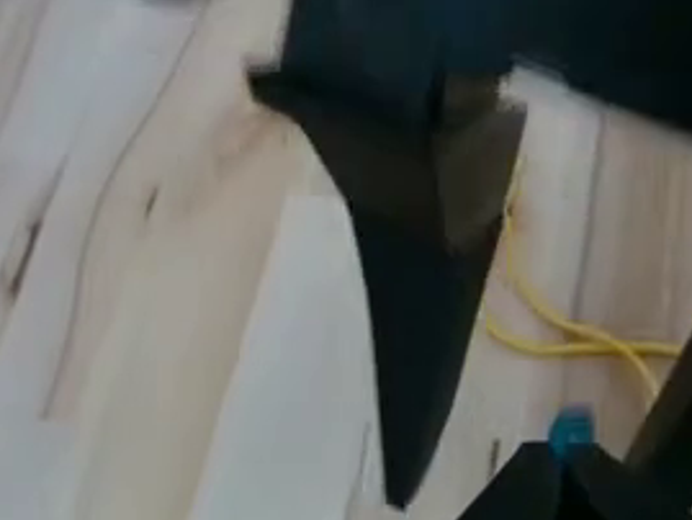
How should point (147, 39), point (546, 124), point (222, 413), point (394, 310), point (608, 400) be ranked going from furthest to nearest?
point (147, 39) → point (546, 124) → point (222, 413) → point (608, 400) → point (394, 310)

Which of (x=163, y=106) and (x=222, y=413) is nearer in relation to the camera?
(x=222, y=413)

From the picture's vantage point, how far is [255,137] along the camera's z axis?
0.969 ft

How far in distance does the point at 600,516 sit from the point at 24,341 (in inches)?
9.19

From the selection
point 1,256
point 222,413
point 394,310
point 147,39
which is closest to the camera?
point 394,310

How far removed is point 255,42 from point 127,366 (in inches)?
4.94

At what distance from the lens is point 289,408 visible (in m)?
0.247

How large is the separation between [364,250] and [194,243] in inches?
6.29

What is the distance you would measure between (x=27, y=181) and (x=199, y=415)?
0.110m

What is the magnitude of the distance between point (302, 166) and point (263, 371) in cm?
7.2

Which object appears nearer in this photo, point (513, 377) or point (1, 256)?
point (513, 377)

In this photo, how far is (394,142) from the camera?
109 millimetres

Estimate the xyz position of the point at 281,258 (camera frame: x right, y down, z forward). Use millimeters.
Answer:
(-19, 0, 271)

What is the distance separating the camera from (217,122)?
30.2 centimetres

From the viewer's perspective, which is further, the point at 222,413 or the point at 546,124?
the point at 546,124

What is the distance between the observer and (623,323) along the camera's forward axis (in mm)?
235

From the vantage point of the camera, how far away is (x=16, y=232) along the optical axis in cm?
29.8

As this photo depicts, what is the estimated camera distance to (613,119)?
0.268 metres

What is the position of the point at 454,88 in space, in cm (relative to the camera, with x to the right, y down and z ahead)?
(1.5, -2.3, 11.4)

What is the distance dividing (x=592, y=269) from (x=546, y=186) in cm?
3.3

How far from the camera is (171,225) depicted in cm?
28.6

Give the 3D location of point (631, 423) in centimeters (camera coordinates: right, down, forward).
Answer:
(8.0, 4.5, 22.1)

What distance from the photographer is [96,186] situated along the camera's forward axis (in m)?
0.300
